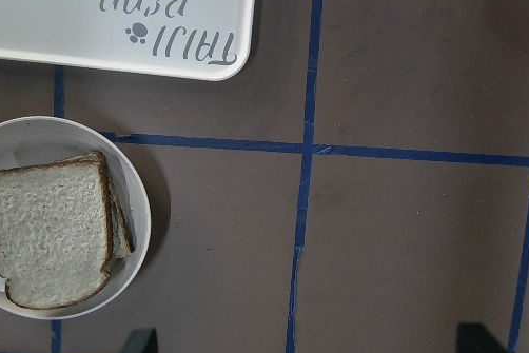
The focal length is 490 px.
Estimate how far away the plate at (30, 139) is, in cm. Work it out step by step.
Physical size ≈ 20.0 cm
Opposite edges: (45, 117), (45, 318)
Size in the image = 318 - 117 = 201 px
Depth = focal length * physical size / size in the image = 490 * 20.0 / 201 = 48.8 cm
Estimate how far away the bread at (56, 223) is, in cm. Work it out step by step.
Physical size ≈ 13.5 cm
Opposite edges: (45, 164), (71, 303)
Size in the image = sqrt((71 - 45)^2 + (303 - 164)^2) = 141 px
Depth = focal length * physical size / size in the image = 490 * 13.5 / 141 = 46.9 cm
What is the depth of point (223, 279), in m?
0.507
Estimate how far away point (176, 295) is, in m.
0.509
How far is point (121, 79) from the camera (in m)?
0.476
